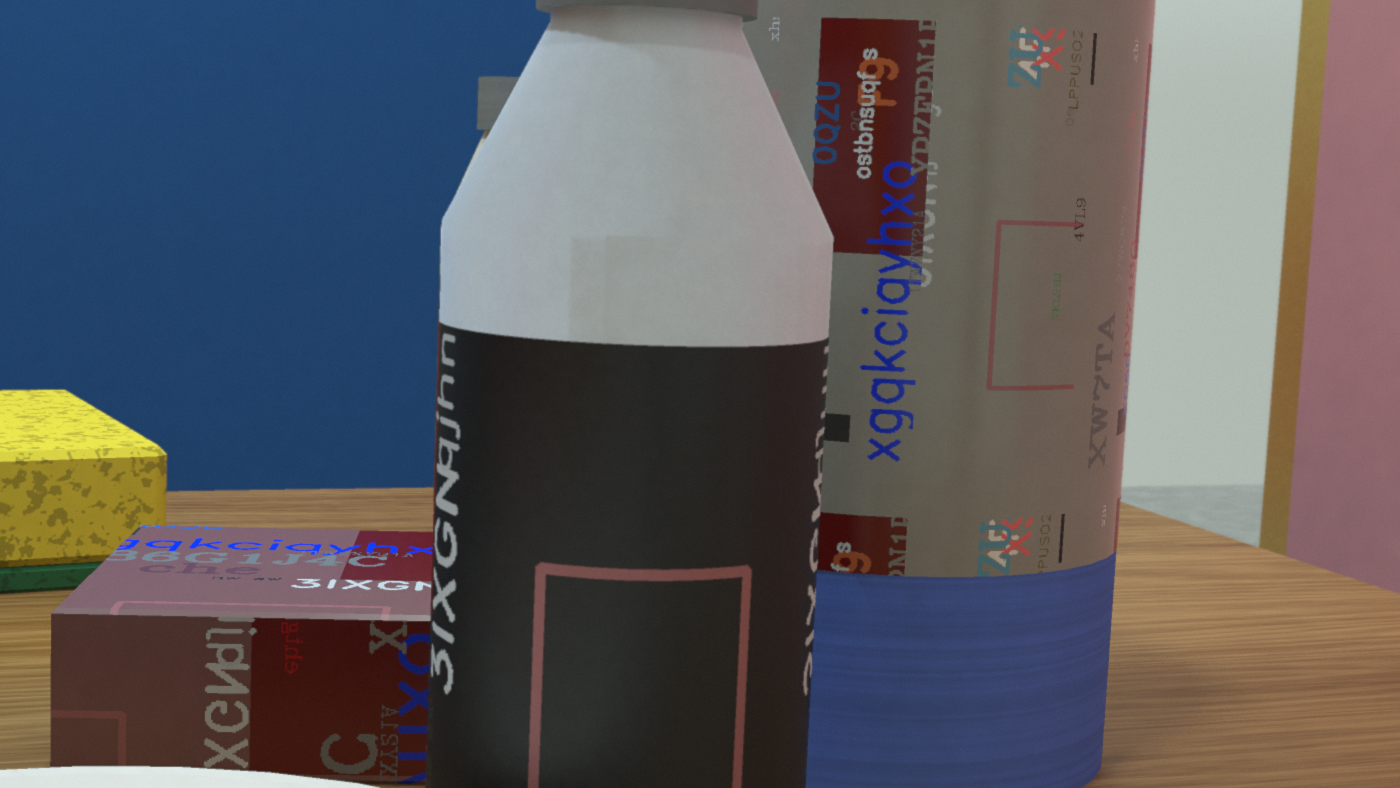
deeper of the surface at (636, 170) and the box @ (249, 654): the box @ (249, 654)
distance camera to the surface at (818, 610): 0.315 m
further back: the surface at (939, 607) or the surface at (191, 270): the surface at (191, 270)
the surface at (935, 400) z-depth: 0.309 m
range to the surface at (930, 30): 0.302 m
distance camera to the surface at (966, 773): 0.318 m
